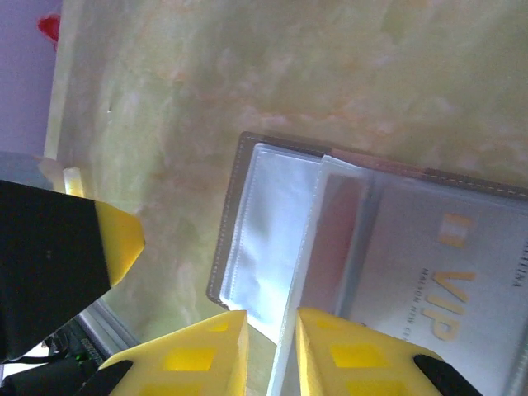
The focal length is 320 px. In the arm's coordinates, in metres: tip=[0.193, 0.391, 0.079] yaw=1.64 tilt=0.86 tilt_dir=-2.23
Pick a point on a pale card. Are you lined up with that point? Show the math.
Pale card: pixel (429, 289)
Where the gripper would land if lowered vertically: (358, 293)
Offset right in the picture ≈ 0.027 m
Offset up in the picture ≈ 0.004 m
Picture right, in the arm's axes = (cos(yaw), sin(yaw)) = (cos(1.64), sin(1.64)) = (-0.069, 0.998)
Picture up, in the arm's axes = (-sin(yaw), cos(yaw)) = (-0.998, -0.069)
Move = offset right × picture right + offset up × picture up = 0.027 × (-0.069, 0.998) + 0.004 × (-0.998, -0.069) = (-0.006, 0.027) m
Goal = tip + move = (0.193, 0.391) + (-0.006, 0.027) = (0.187, 0.418) m
Distance to move = √((-0.006)² + 0.027²) = 0.028 m
Lined up (within 0.02 m)? 0.028 ≥ 0.02, so no
